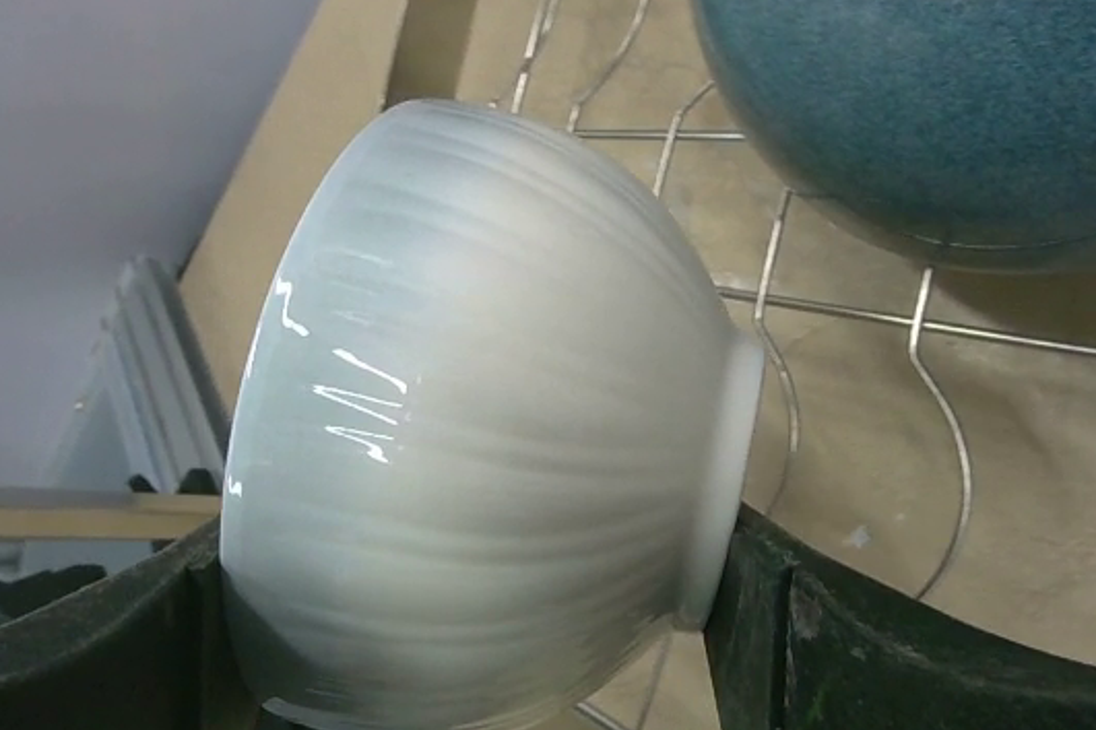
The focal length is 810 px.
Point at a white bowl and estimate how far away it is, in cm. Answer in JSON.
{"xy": [502, 382], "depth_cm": 10.0}
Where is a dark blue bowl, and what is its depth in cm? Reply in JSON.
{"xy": [938, 79], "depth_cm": 12.7}
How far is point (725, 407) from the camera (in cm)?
11.7
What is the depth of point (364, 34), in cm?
42.1
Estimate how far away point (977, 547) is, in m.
0.203
